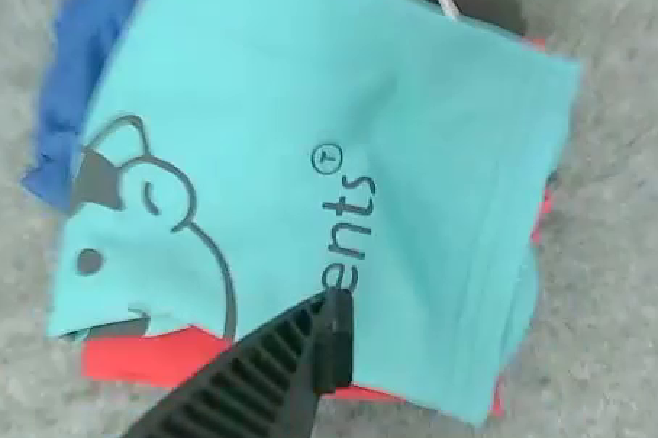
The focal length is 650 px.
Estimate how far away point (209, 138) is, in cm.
22.1
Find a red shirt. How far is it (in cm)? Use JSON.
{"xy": [138, 361], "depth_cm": 23.1}
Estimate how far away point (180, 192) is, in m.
0.217
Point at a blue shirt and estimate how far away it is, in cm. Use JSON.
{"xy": [94, 57], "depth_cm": 28.1}
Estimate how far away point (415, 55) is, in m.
0.227
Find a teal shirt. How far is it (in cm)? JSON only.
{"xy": [312, 187], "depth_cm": 22.4}
